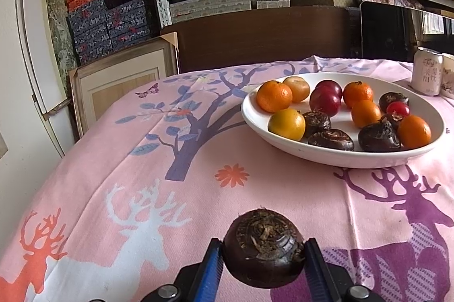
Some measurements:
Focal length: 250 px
<question>Suppose a detector swapped the horizontal pixel positions of the orange fruit at <273, 94> and the cherry tomato at <399, 107>, with x growing rightward. Would the x-value it gives the cherry tomato at <399, 107> be too large or too small?
A: too small
B: too large</question>
<answer>A</answer>
<question>Sweeping the gripper from the image's right edge toward its left edge, which object does it meet first, the cherry tomato at <399, 107> or the orange fruit at <273, 94>?
A: the cherry tomato
B: the orange fruit</question>
<answer>A</answer>
<question>Does dragging the white plate at <421, 107> leftward take it away from the middle of the image?
A: no
B: yes</question>
<answer>A</answer>
